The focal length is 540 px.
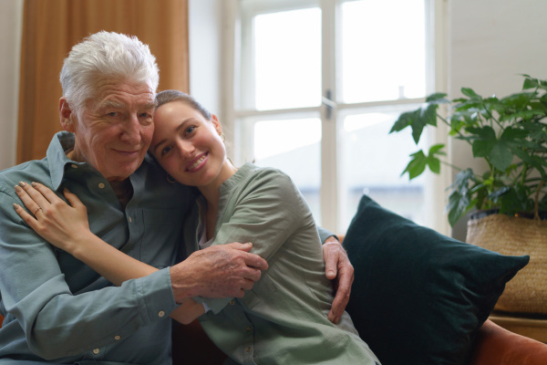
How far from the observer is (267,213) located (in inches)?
52.0

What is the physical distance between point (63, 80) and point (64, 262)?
469 mm

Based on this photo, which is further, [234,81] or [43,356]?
[234,81]

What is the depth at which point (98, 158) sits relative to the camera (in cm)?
140

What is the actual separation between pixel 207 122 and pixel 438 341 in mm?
835

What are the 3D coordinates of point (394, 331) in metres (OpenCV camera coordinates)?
(0.31, 0.39, 1.41)

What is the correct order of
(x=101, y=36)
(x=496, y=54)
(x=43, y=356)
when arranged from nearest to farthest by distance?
(x=43, y=356)
(x=101, y=36)
(x=496, y=54)

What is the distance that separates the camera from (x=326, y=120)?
277 centimetres

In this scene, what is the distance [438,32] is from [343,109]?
59cm

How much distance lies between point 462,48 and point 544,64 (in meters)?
0.33

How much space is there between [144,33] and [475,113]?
1.58 m

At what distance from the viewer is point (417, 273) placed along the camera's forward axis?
55.4 inches

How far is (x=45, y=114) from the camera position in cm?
263

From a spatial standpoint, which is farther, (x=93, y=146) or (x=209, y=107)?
(x=209, y=107)

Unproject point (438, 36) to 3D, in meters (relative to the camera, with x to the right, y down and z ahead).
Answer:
(0.80, -0.71, 2.65)

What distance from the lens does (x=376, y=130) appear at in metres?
2.76

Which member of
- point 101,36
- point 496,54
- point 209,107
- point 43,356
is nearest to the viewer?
point 43,356

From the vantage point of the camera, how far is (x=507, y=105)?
1903 millimetres

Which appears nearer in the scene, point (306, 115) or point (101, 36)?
point (101, 36)

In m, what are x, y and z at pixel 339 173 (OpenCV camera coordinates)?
(0.34, -0.04, 2.77)

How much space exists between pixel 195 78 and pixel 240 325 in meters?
1.61

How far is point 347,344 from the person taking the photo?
1307 millimetres

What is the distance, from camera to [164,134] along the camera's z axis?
1.47 m
